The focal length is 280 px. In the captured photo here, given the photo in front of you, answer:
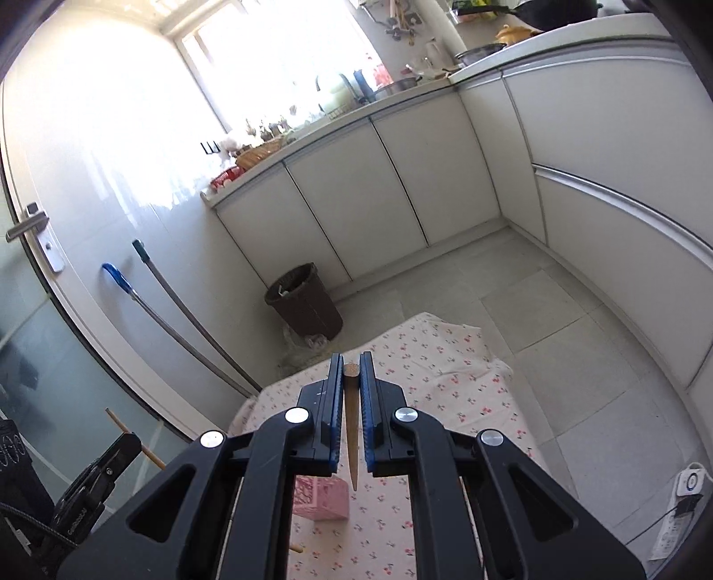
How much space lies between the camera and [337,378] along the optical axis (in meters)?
0.104

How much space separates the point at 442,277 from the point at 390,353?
69.3 cm

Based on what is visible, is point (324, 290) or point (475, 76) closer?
point (475, 76)

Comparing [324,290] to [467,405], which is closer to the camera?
[467,405]

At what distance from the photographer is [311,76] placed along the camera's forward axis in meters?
1.300

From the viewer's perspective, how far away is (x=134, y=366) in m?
0.435

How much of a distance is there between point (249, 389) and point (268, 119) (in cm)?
153.2

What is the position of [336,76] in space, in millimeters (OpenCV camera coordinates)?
(-83, -1157, 1114)

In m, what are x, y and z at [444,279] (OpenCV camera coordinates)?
(0.402, -0.064, 1.142)

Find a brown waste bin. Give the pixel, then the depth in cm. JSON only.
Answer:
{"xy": [305, 301], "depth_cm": 106.7}

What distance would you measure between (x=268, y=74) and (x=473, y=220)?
1.550 metres

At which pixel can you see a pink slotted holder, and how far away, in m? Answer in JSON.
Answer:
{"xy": [321, 498], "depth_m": 0.295}

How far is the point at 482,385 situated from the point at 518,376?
0.326m

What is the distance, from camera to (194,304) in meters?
0.838

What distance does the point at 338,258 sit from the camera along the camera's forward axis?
4.156ft

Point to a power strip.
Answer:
[682, 504]

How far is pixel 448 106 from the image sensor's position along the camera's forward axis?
2.911 ft

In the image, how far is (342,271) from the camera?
4.288 ft

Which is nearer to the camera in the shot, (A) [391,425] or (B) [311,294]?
(A) [391,425]

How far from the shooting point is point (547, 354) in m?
0.622
